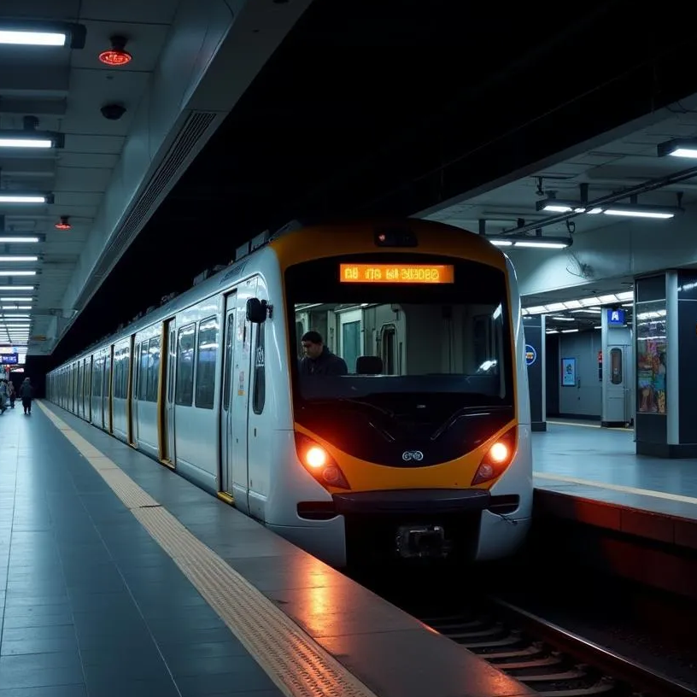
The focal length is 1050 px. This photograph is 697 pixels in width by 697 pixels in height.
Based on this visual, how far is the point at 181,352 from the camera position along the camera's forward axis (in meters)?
13.3

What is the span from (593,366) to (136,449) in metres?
18.7

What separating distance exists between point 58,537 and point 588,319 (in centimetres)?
2272

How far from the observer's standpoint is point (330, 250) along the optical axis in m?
8.48

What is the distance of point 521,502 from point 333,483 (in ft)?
5.07

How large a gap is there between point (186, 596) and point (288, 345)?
262 centimetres

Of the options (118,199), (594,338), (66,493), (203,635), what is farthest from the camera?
(594,338)

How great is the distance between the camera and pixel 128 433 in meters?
20.6

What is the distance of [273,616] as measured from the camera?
5.55m

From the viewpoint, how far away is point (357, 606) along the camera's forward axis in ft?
19.3

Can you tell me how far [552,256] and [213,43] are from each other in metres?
14.2

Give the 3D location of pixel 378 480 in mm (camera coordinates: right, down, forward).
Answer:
(230, 1001, 7951)

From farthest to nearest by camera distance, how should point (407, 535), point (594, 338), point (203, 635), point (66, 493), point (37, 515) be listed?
point (594, 338) → point (66, 493) → point (37, 515) → point (407, 535) → point (203, 635)

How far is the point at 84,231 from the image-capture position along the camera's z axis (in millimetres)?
21278

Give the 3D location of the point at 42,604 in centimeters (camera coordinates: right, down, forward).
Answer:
(-175, 146, 603)

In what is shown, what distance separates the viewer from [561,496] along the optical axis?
10.1 metres

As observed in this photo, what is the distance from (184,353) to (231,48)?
21.9ft

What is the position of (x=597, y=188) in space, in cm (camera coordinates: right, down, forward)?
(358, -230, 1497)

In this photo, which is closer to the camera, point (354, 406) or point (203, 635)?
point (203, 635)

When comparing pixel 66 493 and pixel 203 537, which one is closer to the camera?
pixel 203 537

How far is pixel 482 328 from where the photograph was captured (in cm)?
848

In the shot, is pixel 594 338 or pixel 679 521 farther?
pixel 594 338

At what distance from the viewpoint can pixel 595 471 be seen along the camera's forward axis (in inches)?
546
